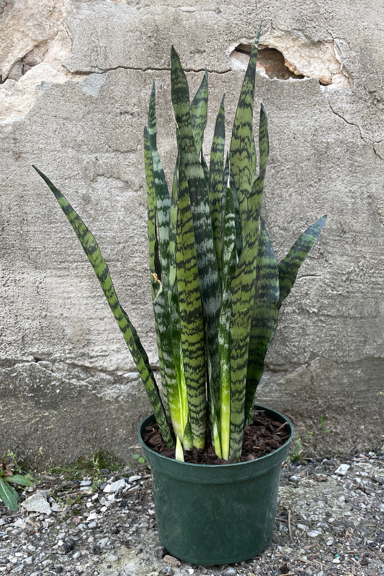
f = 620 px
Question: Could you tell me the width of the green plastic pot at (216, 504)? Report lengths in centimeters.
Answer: Approximately 23.9 centimeters.

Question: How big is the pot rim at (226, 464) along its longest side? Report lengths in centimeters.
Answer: Approximately 21.1 centimeters.

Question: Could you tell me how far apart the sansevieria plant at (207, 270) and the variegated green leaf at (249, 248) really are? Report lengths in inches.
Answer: Approximately 3.3 inches.

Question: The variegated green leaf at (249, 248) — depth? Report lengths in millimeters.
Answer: Approximately 803 millimeters.

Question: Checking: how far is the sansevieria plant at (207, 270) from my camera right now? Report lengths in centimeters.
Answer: Approximately 86.2 centimeters.

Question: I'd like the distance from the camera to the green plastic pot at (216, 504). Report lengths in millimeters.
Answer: Approximately 866 millimeters.

